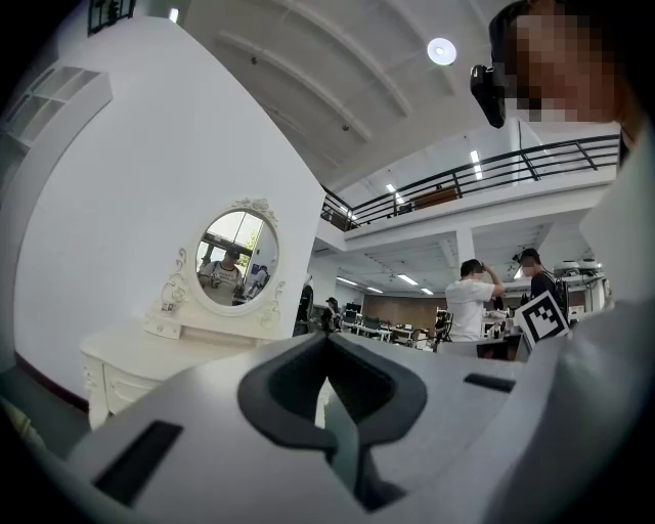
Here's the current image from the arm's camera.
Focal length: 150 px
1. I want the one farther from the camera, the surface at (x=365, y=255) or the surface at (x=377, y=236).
The surface at (x=365, y=255).
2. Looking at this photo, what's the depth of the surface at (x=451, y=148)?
3.22 m.
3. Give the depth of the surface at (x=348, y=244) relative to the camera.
3.82 m.
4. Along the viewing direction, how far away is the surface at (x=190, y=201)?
0.62 m.
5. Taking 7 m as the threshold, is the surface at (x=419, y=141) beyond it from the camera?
No.
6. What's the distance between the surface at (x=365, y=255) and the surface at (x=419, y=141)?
3.47 m.
